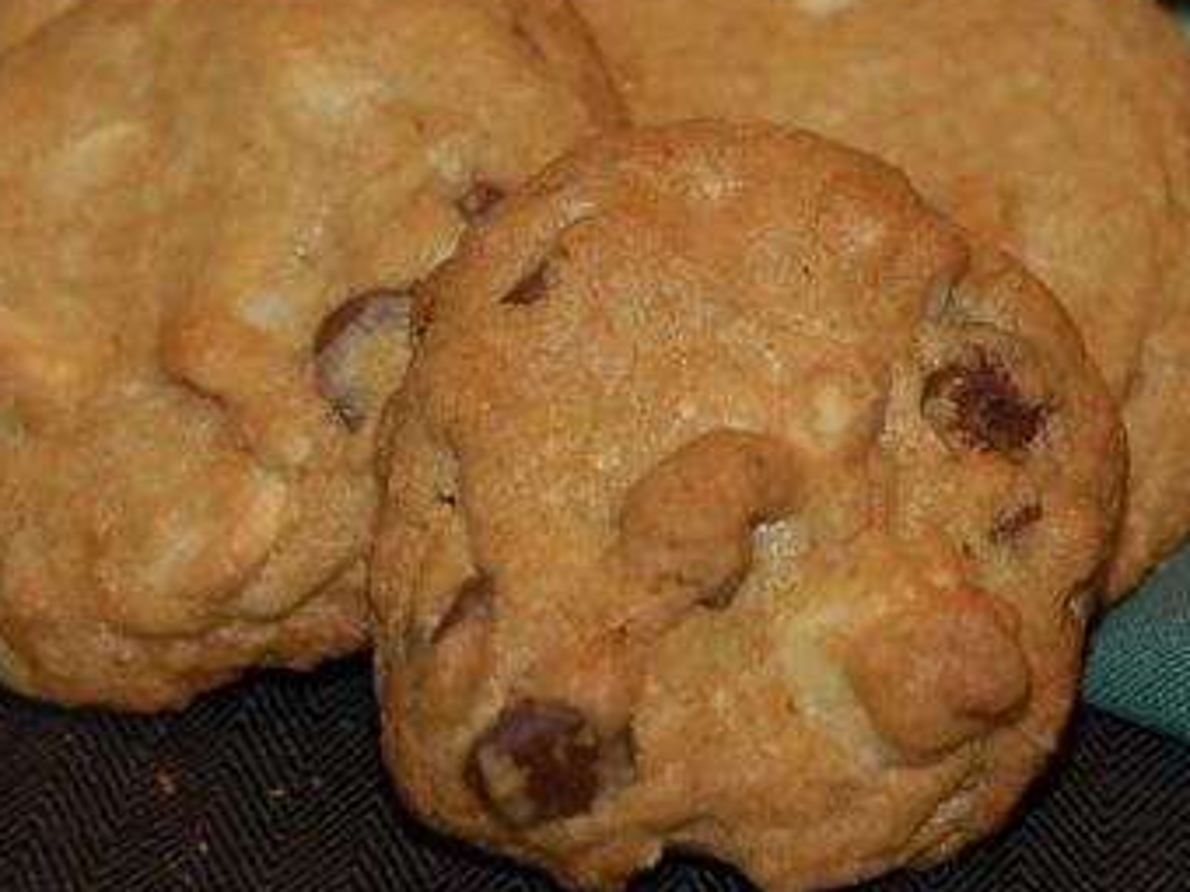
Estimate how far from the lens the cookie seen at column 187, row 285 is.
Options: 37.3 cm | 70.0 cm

37.3 cm

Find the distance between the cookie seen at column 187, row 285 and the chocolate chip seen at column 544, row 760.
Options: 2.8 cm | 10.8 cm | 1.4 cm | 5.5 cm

5.5 cm

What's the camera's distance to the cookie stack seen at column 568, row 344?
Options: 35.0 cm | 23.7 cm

35.0 cm

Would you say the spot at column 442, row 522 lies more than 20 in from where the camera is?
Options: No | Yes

No

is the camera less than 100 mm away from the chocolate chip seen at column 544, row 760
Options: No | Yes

No

